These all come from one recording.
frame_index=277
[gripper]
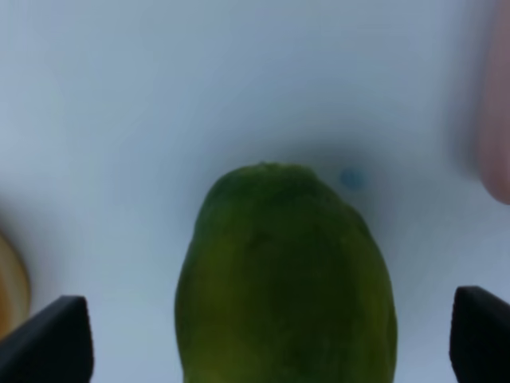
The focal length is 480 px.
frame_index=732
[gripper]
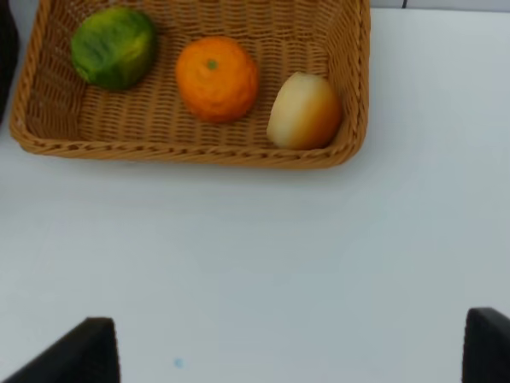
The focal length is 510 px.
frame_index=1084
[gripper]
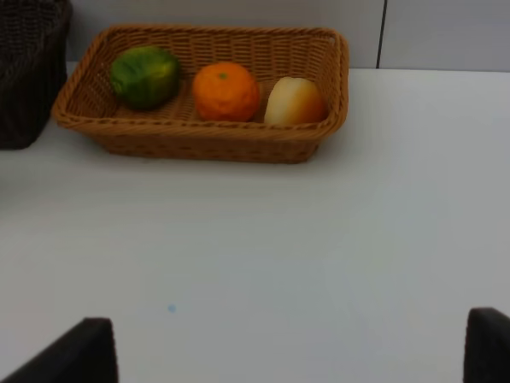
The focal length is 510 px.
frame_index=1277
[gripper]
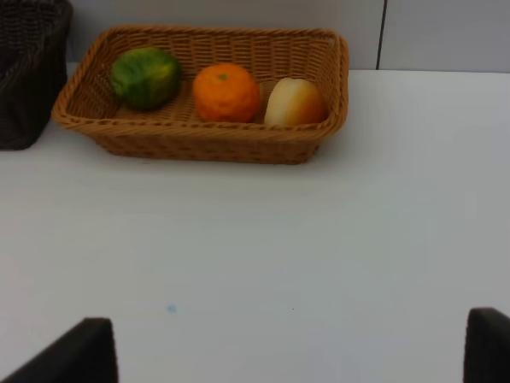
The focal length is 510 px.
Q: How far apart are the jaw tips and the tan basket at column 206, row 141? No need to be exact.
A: Close to 41 cm.
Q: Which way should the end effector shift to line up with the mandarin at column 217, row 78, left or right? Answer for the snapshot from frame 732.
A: Looks like left.
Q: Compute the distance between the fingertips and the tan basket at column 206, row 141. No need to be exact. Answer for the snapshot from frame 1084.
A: It's 42 cm.
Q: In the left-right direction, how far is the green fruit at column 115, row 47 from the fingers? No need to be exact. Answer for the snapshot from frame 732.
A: About 14 cm left, I think.
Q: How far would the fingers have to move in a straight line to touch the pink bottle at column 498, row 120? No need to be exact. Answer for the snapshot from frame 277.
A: The pink bottle at column 498, row 120 is 9 cm away.
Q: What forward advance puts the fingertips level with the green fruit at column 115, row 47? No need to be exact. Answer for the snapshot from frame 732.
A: 37 cm along the approach axis.
